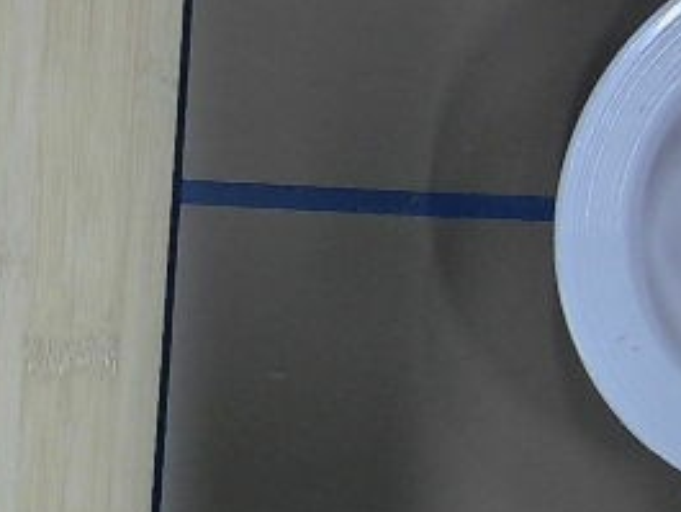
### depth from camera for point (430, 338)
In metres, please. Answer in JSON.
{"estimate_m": 0.500}

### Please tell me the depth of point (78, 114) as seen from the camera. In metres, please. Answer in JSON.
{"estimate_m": 0.455}

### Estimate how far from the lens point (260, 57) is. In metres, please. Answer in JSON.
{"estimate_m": 0.476}

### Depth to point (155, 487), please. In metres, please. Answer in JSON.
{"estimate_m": 0.485}

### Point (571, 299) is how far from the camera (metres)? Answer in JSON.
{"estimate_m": 0.473}

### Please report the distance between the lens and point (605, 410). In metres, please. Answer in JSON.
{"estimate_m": 0.515}

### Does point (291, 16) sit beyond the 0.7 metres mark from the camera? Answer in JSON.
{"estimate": false}

